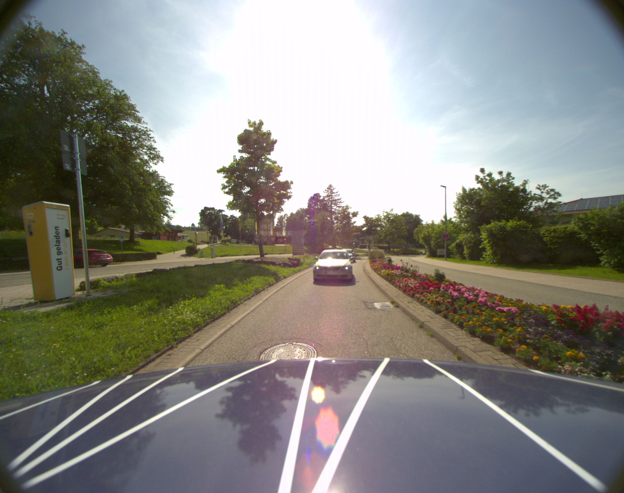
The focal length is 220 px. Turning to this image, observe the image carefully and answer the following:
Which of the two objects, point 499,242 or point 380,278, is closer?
point 380,278

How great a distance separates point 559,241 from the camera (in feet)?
42.4

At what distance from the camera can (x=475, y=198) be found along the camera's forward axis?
70.4ft

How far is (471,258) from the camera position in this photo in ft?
66.3

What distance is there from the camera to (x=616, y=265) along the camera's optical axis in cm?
919

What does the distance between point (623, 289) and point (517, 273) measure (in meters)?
4.76

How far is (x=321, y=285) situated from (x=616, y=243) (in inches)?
516

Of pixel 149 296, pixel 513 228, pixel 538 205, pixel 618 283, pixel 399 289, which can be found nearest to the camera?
pixel 149 296

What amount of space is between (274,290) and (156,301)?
13.0ft

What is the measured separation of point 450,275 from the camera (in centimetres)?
1254

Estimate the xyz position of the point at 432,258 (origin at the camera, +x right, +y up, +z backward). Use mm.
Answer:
(15190, -1202, -27843)

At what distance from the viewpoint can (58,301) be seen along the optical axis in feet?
13.5

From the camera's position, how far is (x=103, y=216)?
24821 mm

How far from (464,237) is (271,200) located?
66.8 feet

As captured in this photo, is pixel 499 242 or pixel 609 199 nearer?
pixel 499 242

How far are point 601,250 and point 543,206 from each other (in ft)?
37.1

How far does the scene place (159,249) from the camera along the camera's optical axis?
37.4 m

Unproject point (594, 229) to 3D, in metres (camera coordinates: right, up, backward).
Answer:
(12.30, 0.85, -9.58)

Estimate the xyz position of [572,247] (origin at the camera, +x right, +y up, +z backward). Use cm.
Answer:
(1460, 7, -1232)

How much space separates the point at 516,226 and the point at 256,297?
1713cm

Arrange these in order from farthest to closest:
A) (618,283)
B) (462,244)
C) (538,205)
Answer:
(462,244), (538,205), (618,283)

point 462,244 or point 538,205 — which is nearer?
point 538,205

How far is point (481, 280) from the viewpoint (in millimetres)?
10432
